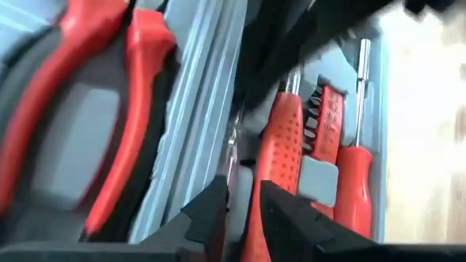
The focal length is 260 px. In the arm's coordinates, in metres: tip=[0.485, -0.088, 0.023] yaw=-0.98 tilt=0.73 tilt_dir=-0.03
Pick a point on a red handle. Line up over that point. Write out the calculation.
Red handle: at (279, 158)
Spot straight below the gripper: (237, 189)
Gap right in the picture ≈ 0.021 m
Gap up in the picture ≈ 0.015 m
Picture right, in the arm's axes = (cos(yaw), sin(yaw)) = (cos(-0.98), sin(-0.98)) = (0.557, -0.830)
Picture up, in the arm's axes = (-sin(yaw), cos(yaw)) = (0.830, 0.557)
Move = gap right · picture right + gap up · picture up = 0.021 · (0.557, -0.830) + 0.015 · (0.830, 0.557) = (0.024, -0.009) m
Goal = tip + move = (0.485, -0.088) + (0.024, -0.009) = (0.509, -0.097) m
Distance to move = √(0.024² + (-0.009)²) = 0.026 m
Already lined up (within 0.02 m)? 0.026 ≥ 0.02, so no
